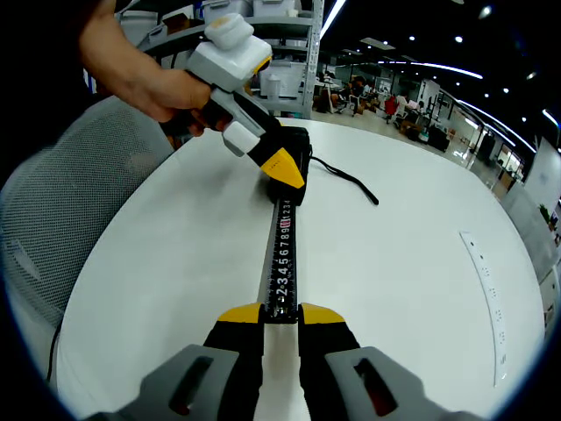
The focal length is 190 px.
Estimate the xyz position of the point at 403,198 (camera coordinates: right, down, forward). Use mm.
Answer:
(211, -33, 279)

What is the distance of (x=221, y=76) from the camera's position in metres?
0.13

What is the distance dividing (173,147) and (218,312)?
1.249 ft

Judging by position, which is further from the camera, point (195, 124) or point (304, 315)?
point (195, 124)

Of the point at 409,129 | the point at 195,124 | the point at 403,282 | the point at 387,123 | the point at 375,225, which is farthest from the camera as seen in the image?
the point at 387,123

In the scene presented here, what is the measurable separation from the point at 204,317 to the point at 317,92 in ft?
15.19

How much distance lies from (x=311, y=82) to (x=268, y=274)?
3.489ft

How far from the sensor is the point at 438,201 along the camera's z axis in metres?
0.29

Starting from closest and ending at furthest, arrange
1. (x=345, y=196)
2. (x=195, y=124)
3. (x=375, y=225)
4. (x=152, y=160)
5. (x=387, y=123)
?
1. (x=195, y=124)
2. (x=375, y=225)
3. (x=345, y=196)
4. (x=152, y=160)
5. (x=387, y=123)

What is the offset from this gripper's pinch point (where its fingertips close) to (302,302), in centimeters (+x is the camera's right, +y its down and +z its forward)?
(1.2, 1.4, 2.6)

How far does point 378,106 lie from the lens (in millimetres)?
4223

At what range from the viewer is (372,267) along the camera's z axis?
18.0cm

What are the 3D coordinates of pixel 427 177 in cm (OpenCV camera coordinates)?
(36.6, -10.1, 36.4)

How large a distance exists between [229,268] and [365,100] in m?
5.82

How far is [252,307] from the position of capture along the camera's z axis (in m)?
0.09

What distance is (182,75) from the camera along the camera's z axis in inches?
4.79

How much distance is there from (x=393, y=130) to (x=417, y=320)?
4.96 metres

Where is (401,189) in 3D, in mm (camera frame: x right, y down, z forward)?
(223, -52, 300)

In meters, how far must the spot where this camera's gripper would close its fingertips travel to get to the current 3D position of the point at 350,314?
0.06

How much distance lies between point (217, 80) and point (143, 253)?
203 mm

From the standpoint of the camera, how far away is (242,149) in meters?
0.17

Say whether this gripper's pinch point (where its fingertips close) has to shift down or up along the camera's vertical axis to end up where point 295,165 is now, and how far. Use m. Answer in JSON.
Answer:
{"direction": "up", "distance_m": 0.118}

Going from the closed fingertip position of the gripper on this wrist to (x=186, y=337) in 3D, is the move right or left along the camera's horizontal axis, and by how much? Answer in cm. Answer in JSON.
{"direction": "left", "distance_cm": 8.7}

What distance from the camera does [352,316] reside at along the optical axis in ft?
0.47

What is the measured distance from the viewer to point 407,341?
4.66 inches

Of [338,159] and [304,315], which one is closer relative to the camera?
[304,315]

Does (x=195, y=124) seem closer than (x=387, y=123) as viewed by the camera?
Yes
